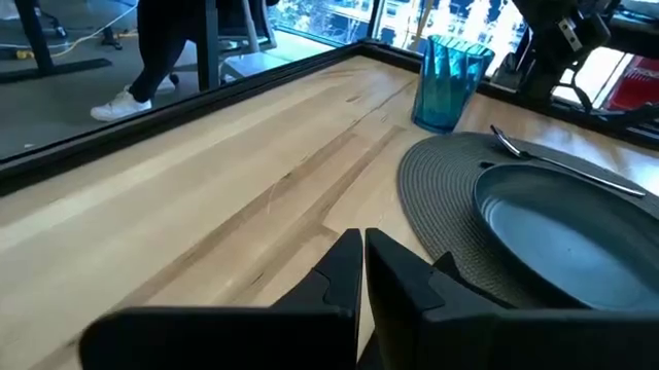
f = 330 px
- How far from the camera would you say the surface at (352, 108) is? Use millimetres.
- Around 503 mm.
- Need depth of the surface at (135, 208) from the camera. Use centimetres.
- Around 26.6 cm.
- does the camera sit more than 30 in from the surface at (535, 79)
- No.
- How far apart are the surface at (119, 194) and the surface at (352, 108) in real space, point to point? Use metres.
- Around 0.333 m.
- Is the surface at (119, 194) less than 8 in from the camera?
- No.
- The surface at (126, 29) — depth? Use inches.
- Around 121.0 in.
